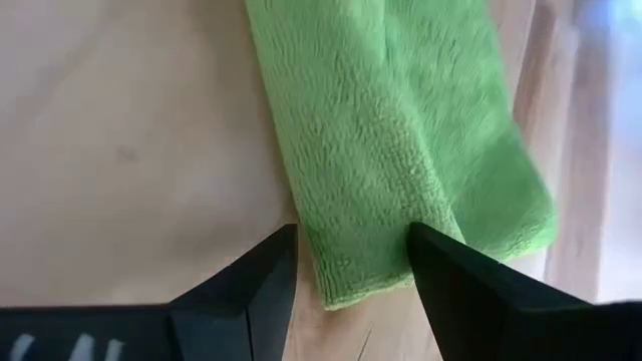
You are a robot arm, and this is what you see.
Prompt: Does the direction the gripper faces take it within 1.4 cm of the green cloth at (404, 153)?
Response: no

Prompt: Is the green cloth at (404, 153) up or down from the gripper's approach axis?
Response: up

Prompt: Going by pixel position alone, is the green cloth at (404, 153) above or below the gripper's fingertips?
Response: above

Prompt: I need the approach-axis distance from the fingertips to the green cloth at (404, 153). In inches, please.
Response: 0.6

